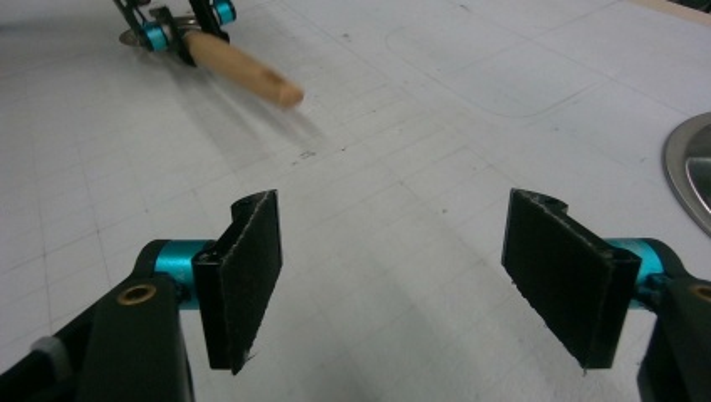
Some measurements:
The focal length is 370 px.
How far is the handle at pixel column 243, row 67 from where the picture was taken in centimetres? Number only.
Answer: 21.6
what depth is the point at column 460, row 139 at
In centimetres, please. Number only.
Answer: 21.4
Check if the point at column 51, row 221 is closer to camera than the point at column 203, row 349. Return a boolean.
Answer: false
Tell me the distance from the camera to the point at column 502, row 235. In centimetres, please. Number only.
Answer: 17.0
